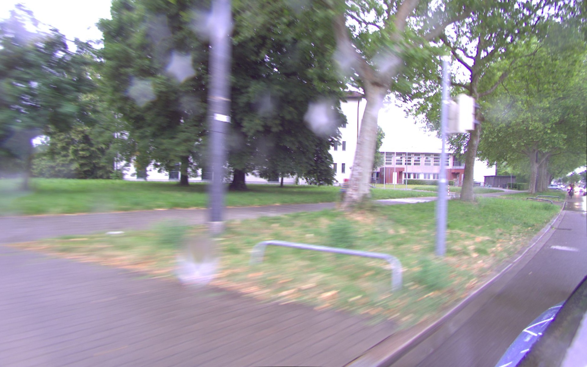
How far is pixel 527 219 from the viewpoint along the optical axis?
11.0 metres

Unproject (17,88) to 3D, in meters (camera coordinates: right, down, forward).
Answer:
(-8.87, -2.87, 9.91)

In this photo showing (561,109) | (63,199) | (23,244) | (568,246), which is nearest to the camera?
(23,244)

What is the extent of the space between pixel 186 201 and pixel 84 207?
8.90 feet

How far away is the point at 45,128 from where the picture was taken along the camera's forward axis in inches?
503

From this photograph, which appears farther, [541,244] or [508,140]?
[508,140]

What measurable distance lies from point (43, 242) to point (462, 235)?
8353 mm

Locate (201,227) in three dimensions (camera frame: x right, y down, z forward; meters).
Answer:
(-1.93, 0.99, 6.65)

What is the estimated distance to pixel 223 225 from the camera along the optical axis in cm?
619

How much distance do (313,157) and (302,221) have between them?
41.7ft

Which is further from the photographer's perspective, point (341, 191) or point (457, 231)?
point (341, 191)

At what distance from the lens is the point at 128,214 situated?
7.75 metres

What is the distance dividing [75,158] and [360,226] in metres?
40.7

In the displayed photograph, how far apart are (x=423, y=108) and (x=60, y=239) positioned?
75.1 feet

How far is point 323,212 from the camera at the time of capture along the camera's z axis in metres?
8.40

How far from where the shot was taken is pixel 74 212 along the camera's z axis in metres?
7.54

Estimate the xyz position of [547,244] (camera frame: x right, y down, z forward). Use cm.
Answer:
(631, 152, 741)

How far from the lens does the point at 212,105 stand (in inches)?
234

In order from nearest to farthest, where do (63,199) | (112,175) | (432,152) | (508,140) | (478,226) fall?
1. (478,226)
2. (63,199)
3. (508,140)
4. (112,175)
5. (432,152)

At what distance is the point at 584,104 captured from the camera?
2520 cm

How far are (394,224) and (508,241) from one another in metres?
2.61

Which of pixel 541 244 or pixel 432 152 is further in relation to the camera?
pixel 432 152

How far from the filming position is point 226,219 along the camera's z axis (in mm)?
7335
